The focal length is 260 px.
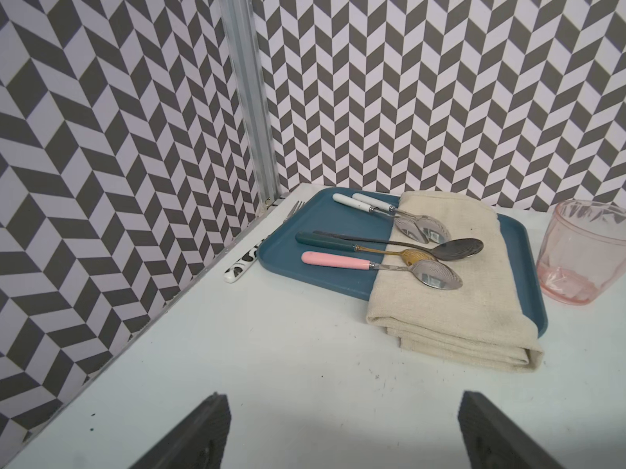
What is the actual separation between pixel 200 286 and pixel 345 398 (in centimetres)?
19.5

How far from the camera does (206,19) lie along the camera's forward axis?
1.260ft

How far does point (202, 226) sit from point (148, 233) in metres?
0.095

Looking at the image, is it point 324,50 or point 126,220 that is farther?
point 324,50

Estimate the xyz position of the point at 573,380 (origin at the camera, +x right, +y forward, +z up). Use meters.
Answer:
(0.210, 0.201, -0.110)

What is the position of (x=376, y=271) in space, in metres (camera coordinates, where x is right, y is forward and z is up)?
(0.074, 0.301, -0.040)

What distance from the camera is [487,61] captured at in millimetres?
366

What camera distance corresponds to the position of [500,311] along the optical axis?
0.750 feet

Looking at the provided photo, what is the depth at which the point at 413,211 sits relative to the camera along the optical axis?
37.2 centimetres

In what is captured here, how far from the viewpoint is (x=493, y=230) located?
13.20 inches

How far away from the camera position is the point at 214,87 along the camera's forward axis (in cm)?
41.6

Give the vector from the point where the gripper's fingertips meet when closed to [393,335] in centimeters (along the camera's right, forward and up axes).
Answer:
(7.3, 15.0, -3.7)

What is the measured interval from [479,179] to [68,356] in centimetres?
59.5

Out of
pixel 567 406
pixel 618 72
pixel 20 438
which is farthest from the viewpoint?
pixel 618 72

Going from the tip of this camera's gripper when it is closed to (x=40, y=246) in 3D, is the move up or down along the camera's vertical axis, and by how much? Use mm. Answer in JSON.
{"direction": "up", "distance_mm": 43}

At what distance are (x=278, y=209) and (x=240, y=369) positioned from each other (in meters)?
0.264

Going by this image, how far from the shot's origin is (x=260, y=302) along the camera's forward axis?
28.5 centimetres

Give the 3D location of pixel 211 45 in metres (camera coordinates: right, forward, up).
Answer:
(-0.149, 0.400, 0.261)

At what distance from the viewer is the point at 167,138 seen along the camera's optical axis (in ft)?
1.146

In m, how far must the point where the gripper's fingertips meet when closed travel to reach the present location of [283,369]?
0.146

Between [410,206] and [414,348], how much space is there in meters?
0.210

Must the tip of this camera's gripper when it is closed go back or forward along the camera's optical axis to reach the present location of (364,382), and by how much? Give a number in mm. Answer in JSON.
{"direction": "forward", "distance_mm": 118}

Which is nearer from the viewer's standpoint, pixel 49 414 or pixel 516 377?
pixel 516 377

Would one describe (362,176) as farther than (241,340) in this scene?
Yes

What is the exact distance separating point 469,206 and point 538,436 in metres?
0.273

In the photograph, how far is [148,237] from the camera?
13.37 inches

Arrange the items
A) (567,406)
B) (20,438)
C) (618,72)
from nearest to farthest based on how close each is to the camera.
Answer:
(567,406) < (20,438) < (618,72)
